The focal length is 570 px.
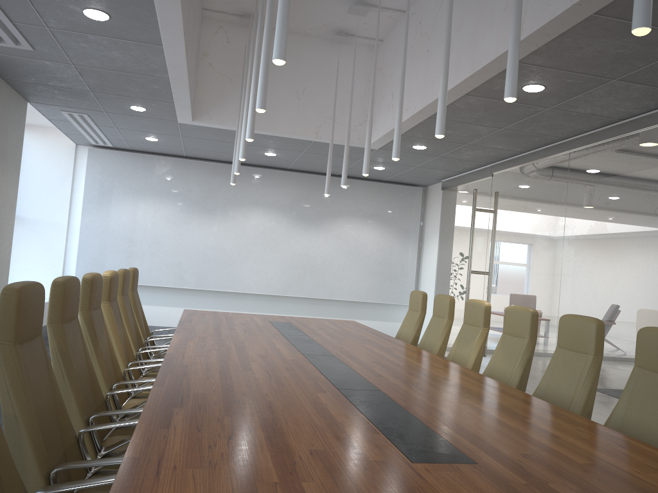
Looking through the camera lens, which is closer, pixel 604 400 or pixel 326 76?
pixel 604 400

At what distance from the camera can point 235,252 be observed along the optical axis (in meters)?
11.1

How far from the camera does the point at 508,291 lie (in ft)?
27.6

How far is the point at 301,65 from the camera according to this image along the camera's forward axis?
331 inches

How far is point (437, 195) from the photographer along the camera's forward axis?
11.5m

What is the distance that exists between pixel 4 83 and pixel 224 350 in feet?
16.0

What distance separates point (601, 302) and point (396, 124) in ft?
10.7

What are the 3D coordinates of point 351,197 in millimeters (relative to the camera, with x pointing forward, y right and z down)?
(11620, 452, -1002)

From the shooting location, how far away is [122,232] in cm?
1066

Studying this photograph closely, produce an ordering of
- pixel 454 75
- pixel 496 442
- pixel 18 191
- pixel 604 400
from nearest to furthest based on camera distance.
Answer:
pixel 496 442, pixel 454 75, pixel 604 400, pixel 18 191

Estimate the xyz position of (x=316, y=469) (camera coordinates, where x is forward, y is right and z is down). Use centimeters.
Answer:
(195, -4, 76)

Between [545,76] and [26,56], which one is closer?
[545,76]

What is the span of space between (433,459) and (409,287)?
976 cm

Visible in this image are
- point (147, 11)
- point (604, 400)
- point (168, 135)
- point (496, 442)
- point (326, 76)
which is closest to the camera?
point (496, 442)

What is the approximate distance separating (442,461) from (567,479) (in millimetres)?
447

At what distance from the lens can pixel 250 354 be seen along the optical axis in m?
4.27

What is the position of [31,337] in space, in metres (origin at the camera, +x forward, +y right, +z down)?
(2.59, -1.35, 0.42)

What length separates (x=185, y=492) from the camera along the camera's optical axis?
1662 mm

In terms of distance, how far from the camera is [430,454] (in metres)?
2.22

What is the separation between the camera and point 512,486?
1.95m

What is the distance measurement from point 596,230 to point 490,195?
8.92ft

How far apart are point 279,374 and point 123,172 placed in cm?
824
